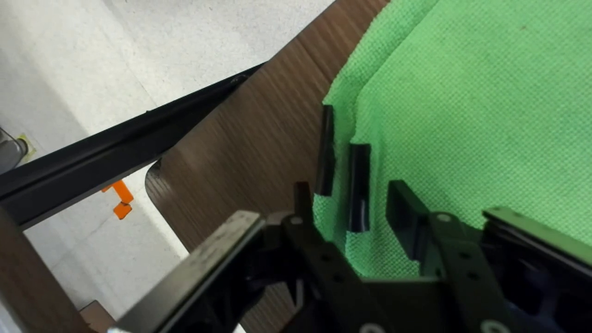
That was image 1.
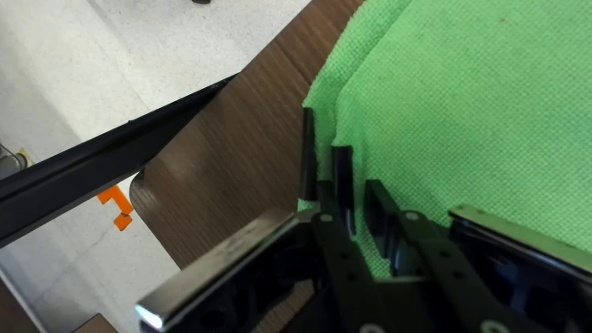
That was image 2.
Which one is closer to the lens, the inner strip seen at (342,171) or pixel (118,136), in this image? The inner strip seen at (342,171).
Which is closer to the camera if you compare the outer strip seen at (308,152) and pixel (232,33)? The outer strip seen at (308,152).
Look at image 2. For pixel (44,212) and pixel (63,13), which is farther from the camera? Pixel (63,13).
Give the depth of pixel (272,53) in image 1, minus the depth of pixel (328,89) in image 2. 69.7 centimeters.
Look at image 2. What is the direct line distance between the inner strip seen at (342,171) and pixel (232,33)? Around 81.5 centimeters.
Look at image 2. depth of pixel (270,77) Around 18.3 centimeters.
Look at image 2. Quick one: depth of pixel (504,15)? Around 14.7 centimeters.
